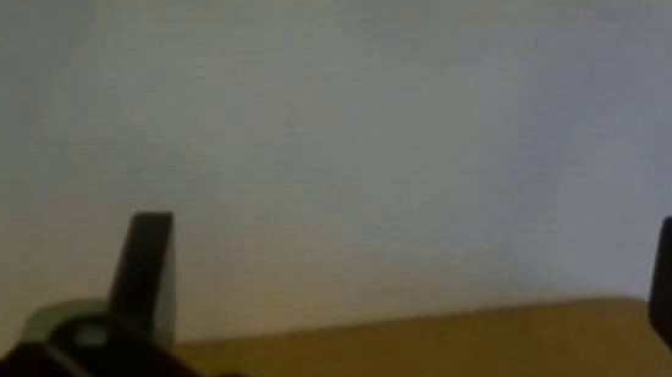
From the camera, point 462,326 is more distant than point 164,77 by 0.08m.
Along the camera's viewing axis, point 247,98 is 0.48m out.
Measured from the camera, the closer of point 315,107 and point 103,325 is point 103,325.
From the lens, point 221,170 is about 0.50m away.
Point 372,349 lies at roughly 0.54m from the camera.
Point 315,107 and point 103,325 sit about 0.38m from each other.
